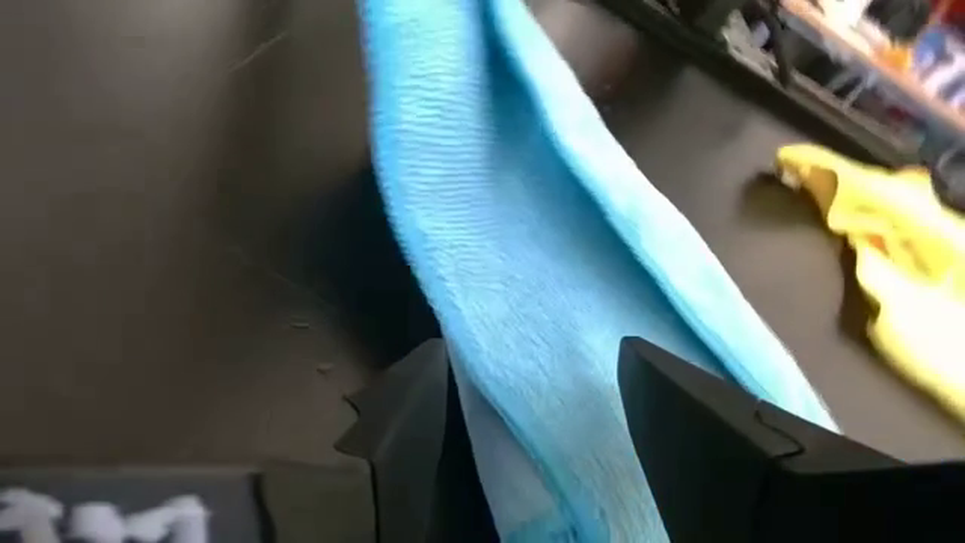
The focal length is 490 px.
For a straight-on approach to the light blue microfiber towel at (564, 264), shift the end effector 0.012 m right and 0.009 m up.
The along-axis distance from the fingertips to the yellow towel at (879, 204) works out to 0.249 m.
Along the tool axis, the light blue microfiber towel at (564, 264) sits beyond the tool tip by 0.035 m.
